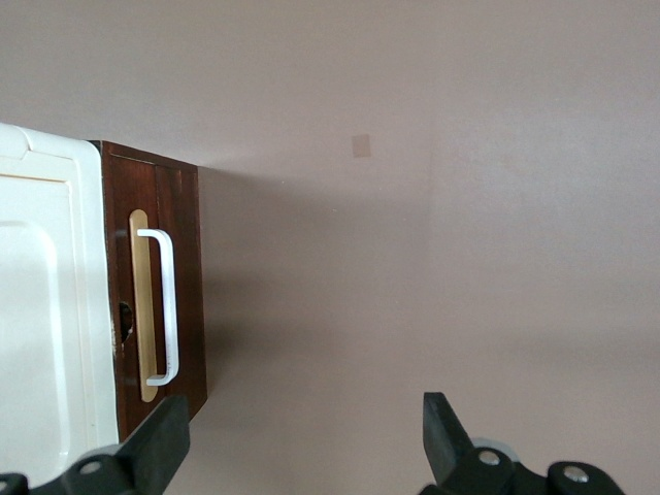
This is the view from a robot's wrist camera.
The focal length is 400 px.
**Question:** Estimate the distance between the camera and the surface at column 568, row 117. Reply in plain English.
**Answer:** In camera coordinates, the surface at column 568, row 117 has a depth of 51.2 cm.

**Question:** What's the depth of the surface at column 624, row 154 in this frame? Reply in plain English.
**Answer:** From where the picture was taken, the surface at column 624, row 154 is about 51.1 cm away.

**Question:** Along the viewing direction, how far away is the surface at column 487, row 210? Reply in plain English.
**Answer:** Relative to the camera, the surface at column 487, row 210 sits at a depth of 53.4 cm.

**Question:** Does the surface at column 490, row 450 fall at a range of less than 18 cm from the camera?
**Answer:** yes

**Question:** In the actual world, the surface at column 487, row 210 is how far from the surface at column 624, row 154? Reply in plain English.
**Answer:** Measured in 3D, the distance from the surface at column 487, row 210 to the surface at column 624, row 154 is 18.4 cm.

**Question:** Compute the norm of the vector from the surface at column 59, row 398 to the surface at column 568, row 117. Reply in plain English.
**Answer:** The surface at column 59, row 398 and the surface at column 568, row 117 are 62.8 cm apart.

**Question:** From the camera's point of view, is the surface at column 116, row 279 more than 16 cm away?
**Answer:** yes

